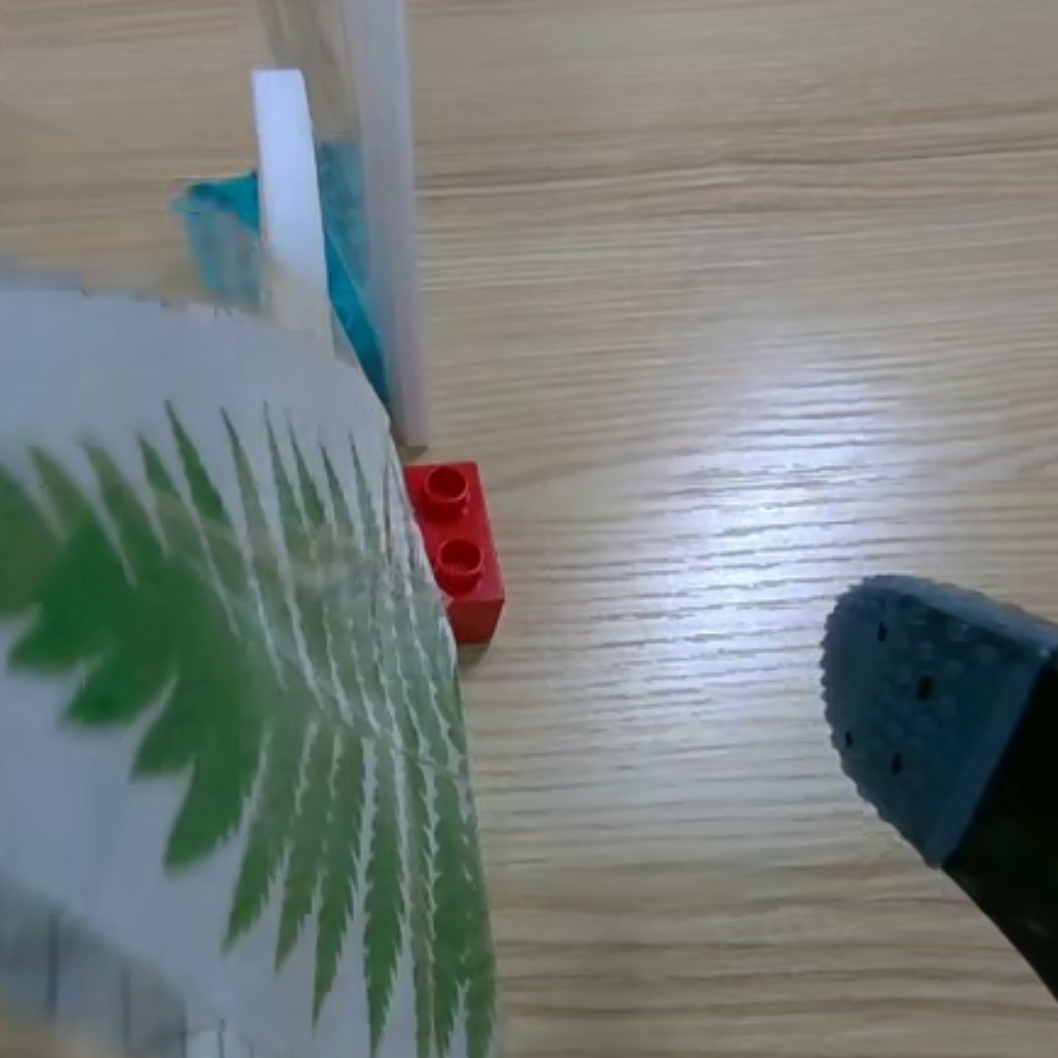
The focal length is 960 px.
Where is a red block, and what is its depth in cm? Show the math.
Location: (447, 491)
Opposite edges: (440, 464), (479, 643)
Apparent span = √((479 - 440)² + (643 - 464)²) = 183 px
Actual span ≈ 3.6 cm
Depth = focal length × actual span / apparent span = 960 × 3.6 / 183 = 18.9 cm
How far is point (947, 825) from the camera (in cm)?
9.2
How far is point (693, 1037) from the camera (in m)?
0.163
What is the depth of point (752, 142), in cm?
26.0
